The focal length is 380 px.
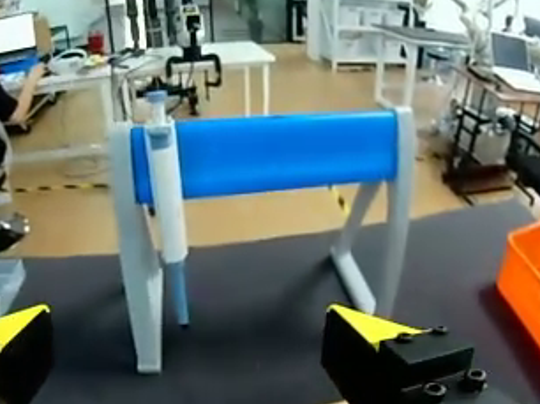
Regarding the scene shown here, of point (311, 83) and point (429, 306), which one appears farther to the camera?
point (311, 83)

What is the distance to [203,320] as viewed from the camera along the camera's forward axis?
18.32 inches

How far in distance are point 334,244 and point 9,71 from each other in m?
1.84

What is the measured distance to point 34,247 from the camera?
5.203 feet

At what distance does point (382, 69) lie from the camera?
3.32m

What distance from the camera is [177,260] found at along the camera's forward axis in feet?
1.05

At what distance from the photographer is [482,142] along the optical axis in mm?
2293

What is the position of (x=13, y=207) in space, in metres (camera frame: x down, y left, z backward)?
(0.054, 1.493, -1.834)

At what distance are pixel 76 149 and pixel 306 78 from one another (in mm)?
2737

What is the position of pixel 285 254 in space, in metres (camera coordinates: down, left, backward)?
(0.082, -0.025, -0.581)

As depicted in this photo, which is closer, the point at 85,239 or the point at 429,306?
the point at 429,306

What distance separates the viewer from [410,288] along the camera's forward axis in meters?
0.53

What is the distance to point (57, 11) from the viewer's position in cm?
449.1

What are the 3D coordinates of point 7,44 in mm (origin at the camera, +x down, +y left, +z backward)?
(-877, 1416, -1568)

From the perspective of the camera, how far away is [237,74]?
4117 mm

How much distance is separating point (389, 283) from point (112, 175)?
326mm

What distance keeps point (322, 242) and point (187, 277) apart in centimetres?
22.2

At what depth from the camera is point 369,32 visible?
14.116 ft

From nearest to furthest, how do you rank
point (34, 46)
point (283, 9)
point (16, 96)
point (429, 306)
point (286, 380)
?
point (286, 380), point (429, 306), point (16, 96), point (34, 46), point (283, 9)

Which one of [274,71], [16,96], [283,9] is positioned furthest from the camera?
[283,9]

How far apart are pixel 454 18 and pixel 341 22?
1.84 meters

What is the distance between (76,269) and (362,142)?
1.453 feet

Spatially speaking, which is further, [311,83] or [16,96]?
[311,83]
